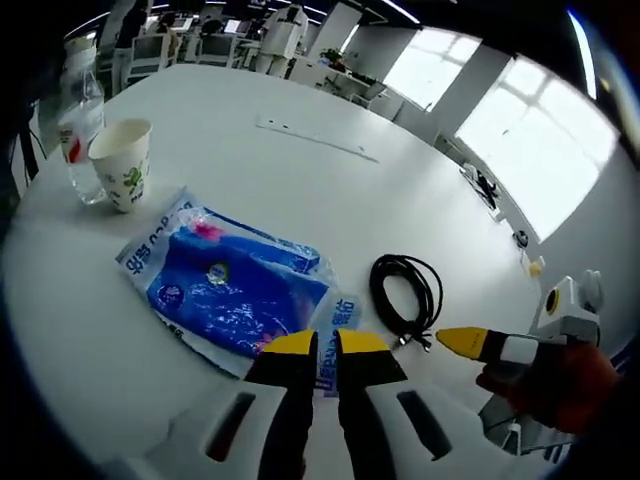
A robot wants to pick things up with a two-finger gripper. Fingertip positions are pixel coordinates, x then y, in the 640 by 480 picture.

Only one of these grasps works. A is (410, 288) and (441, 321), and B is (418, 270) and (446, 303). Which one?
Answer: A

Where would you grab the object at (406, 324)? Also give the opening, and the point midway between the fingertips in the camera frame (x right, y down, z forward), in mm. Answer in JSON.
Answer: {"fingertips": [[410, 298], [437, 333]], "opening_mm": 62, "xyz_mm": [123, 98, 232]}

